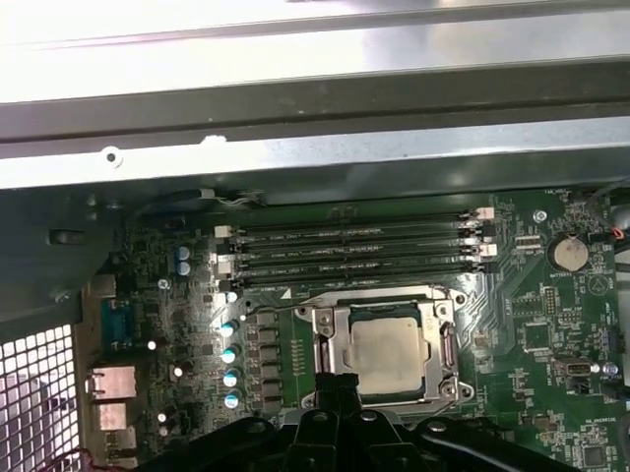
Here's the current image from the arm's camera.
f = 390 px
What is the depth value of the memory sticks @ (353,246)?
Answer: 232 millimeters
Is pixel (111,268) nearer the camera than pixel (221,108), or is it the reverse?
Answer: pixel (221,108)
Judge whether pixel (60,286) lies more than 300 millimeters away from the camera.
Answer: no
am i right that pixel (351,379) is further from camera than pixel (443,342)
Answer: no
Measure how far the memory sticks @ (353,246) and pixel (151,252) are from each other.
Answer: 121 millimeters
Please tell me the depth of pixel (151,252) as seen from the camera.
Answer: 234 millimeters
What's the camera's distance to pixel (514,287)?
Answer: 233 millimeters
